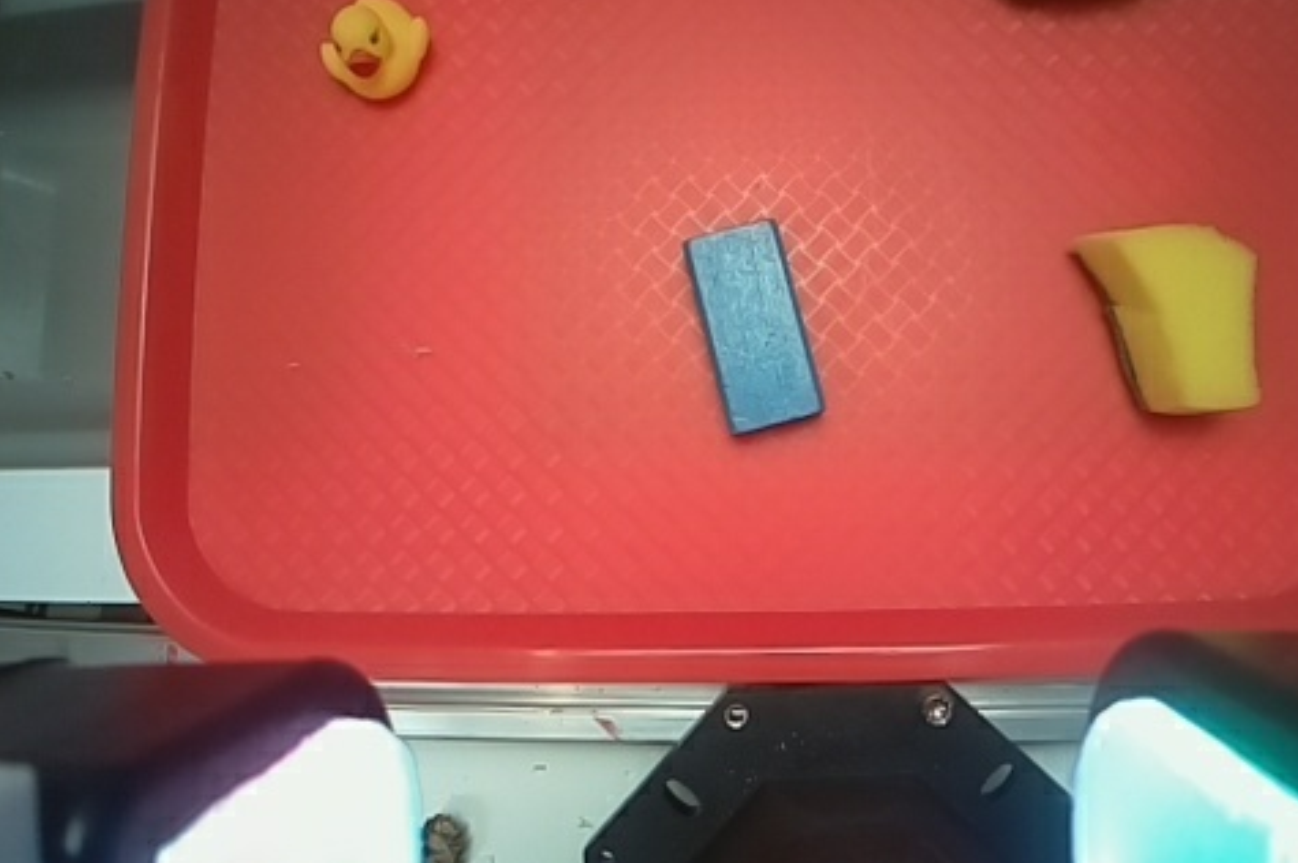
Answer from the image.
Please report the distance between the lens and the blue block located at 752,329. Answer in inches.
~11.1 in
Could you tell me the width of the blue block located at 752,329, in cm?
~3.0 cm
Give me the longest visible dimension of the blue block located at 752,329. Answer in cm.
~6.3 cm
